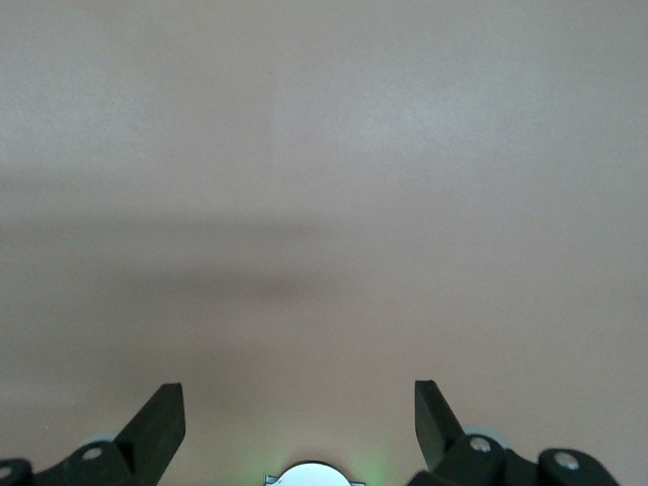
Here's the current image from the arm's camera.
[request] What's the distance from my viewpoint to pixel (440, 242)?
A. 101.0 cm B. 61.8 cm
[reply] B.
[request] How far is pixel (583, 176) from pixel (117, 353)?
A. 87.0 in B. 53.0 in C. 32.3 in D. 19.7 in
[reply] C.
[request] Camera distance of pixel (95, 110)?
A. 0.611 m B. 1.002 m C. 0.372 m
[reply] A.
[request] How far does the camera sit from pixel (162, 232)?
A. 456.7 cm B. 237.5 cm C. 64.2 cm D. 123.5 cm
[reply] C.
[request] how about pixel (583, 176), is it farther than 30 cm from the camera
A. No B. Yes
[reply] B.
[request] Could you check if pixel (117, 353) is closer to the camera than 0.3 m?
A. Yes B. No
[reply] B.
